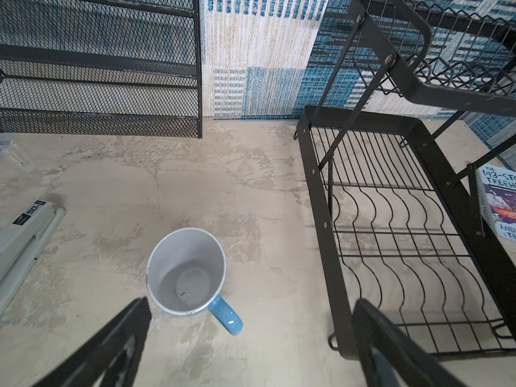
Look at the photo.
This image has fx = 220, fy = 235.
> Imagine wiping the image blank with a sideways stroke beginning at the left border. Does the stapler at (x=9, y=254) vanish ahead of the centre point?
Yes
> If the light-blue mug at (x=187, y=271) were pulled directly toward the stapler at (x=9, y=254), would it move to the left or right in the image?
Left
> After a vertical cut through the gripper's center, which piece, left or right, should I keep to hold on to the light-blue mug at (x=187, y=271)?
Left
